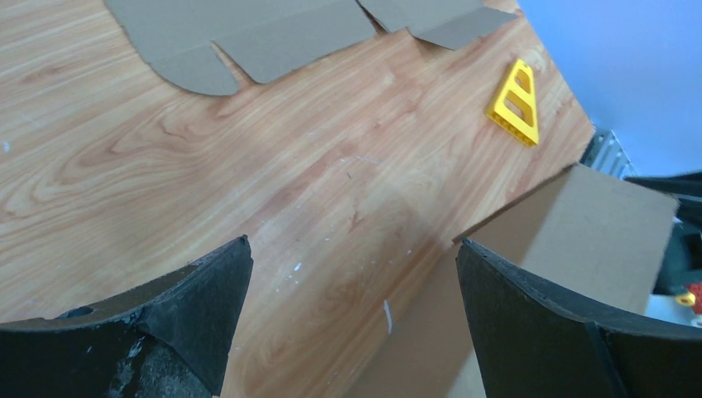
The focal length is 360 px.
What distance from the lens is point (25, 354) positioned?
0.047m

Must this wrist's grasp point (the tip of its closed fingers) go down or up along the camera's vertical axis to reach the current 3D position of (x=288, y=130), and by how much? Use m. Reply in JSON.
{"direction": "up", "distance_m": 0.086}

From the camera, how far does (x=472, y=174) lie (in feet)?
1.504

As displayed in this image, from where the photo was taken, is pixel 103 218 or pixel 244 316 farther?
pixel 244 316

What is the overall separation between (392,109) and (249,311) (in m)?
0.263

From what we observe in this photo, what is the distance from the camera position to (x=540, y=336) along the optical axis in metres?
0.083

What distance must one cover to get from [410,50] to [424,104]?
2.79 inches

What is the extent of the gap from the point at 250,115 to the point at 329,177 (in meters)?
0.093

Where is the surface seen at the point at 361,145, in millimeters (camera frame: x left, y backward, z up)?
(-4, -380, 60)

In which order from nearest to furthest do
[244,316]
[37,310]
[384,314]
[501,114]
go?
[37,310] → [244,316] → [384,314] → [501,114]

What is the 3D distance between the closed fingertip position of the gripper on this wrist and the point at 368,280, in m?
0.211

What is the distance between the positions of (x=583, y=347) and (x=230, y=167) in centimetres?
28.9

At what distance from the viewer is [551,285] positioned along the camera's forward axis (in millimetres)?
96

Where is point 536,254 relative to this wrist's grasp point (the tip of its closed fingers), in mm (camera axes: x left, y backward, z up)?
(-102, -52, -12)

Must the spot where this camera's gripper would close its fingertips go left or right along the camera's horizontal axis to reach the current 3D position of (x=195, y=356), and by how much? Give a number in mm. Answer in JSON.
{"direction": "left", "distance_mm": 43}

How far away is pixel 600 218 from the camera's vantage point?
213 millimetres

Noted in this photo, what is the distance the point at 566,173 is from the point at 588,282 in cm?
7.7

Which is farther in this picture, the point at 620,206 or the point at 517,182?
the point at 517,182

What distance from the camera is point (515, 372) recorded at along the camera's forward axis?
0.095 meters

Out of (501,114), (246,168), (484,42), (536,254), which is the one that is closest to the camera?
(536,254)

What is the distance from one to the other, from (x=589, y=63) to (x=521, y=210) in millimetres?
533

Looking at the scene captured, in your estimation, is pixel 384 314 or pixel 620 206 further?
pixel 384 314

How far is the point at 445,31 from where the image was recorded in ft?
1.531

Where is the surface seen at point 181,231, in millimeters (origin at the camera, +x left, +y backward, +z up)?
(137, -278, -23)

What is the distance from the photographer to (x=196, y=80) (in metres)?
0.300

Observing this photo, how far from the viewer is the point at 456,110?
467 millimetres

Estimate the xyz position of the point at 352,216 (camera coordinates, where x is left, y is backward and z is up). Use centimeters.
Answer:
(0.5, -35.7, -1.4)
